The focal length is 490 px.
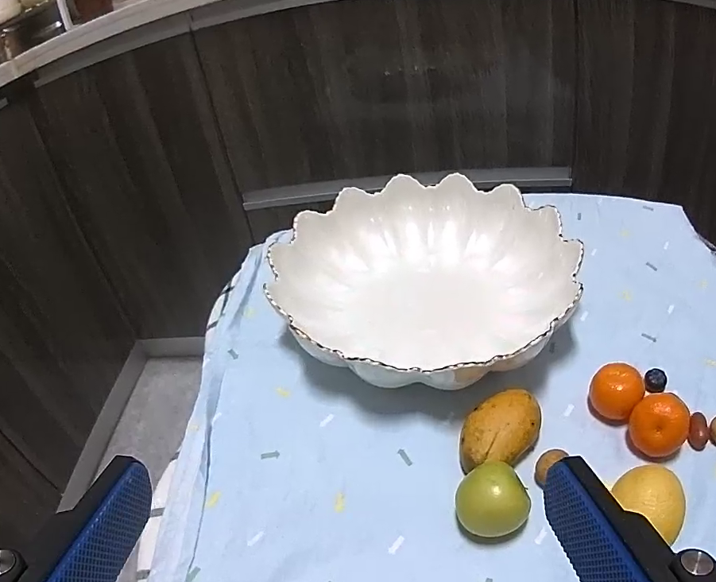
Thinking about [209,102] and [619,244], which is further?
[209,102]

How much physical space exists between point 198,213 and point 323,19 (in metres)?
0.431

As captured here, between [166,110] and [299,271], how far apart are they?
49.0cm

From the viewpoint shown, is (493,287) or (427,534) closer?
(427,534)

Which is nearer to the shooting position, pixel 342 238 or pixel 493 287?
pixel 493 287

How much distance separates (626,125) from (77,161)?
3.281 feet

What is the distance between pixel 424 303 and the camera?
469mm

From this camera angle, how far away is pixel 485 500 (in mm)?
265

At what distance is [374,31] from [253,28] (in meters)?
0.185

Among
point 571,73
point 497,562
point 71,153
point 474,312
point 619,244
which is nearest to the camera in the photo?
point 497,562

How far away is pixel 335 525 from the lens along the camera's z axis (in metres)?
0.304

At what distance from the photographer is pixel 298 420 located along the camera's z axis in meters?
0.379

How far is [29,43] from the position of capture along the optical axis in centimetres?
100.6

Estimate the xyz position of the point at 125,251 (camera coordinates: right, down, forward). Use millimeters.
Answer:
(-491, -89, 955)

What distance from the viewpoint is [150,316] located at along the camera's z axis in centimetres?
107.0

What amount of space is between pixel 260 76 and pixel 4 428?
2.408 ft

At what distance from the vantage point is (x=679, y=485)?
238mm

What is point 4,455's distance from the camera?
64.7cm

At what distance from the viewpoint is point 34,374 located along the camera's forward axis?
0.755 meters

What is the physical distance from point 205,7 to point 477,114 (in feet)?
1.510

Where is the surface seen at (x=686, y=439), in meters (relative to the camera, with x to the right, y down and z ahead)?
(0.256, 0.110, 0.303)

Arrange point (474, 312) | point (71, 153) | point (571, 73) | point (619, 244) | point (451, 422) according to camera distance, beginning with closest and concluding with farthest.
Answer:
point (451, 422), point (474, 312), point (619, 244), point (571, 73), point (71, 153)

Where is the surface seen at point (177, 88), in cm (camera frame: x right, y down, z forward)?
(-29.7, -34.1, 72.8)
